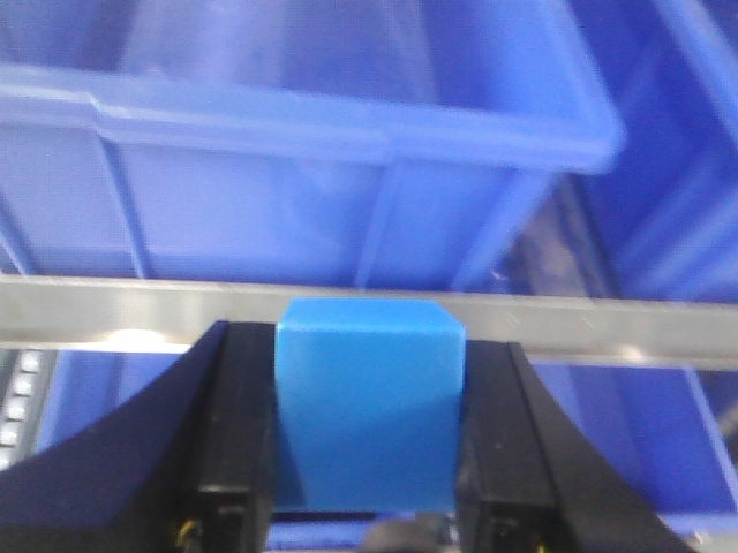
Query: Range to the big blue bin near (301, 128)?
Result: 251 mm
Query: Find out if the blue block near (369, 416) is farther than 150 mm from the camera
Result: No
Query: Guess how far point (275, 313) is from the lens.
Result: 383 mm
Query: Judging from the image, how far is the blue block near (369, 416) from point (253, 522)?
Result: 29 mm
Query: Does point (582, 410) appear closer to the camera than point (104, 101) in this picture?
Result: No
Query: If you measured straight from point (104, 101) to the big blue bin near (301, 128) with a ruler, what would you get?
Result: 83 mm
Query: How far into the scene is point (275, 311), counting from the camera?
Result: 382 mm
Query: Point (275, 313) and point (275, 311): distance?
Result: 2 mm
